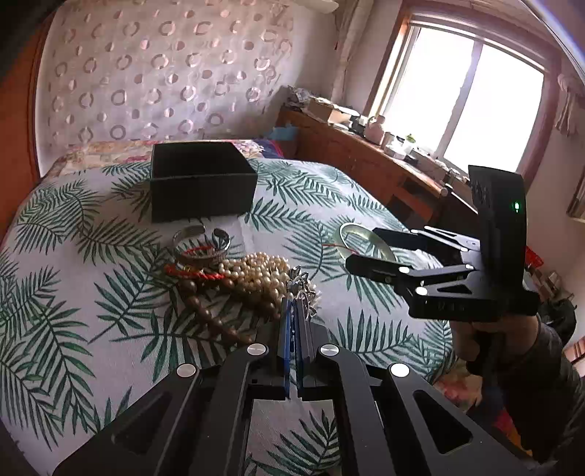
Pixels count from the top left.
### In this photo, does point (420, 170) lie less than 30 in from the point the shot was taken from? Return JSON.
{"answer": false}

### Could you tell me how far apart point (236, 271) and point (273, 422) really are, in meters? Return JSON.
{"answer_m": 0.129}

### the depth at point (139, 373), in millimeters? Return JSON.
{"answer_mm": 114}

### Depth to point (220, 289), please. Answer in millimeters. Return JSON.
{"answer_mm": 188}

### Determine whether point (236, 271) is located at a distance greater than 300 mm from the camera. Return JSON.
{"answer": false}

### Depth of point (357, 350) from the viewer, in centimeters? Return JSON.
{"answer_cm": 18.4}

